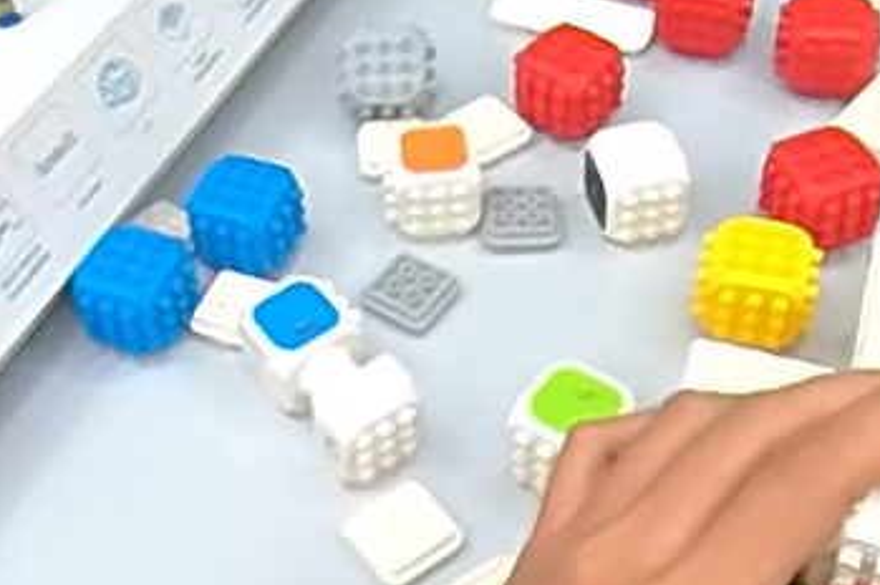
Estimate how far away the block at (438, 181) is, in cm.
54.5
